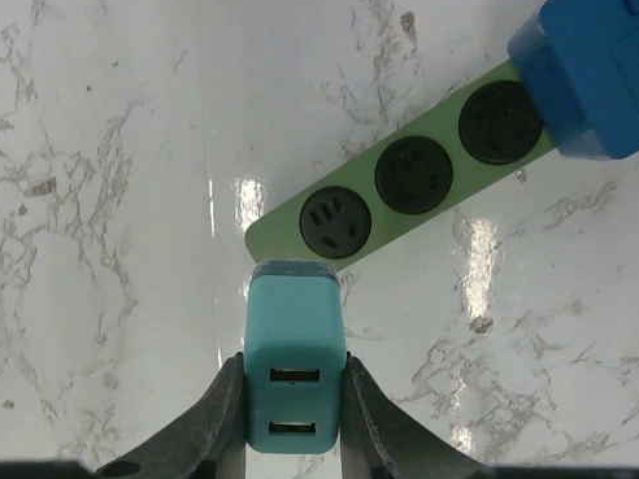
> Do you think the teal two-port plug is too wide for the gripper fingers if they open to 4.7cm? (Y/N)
N
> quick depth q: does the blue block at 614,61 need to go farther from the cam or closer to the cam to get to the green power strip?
farther
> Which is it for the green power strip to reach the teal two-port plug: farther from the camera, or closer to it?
closer
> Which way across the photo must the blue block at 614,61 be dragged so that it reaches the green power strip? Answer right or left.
left
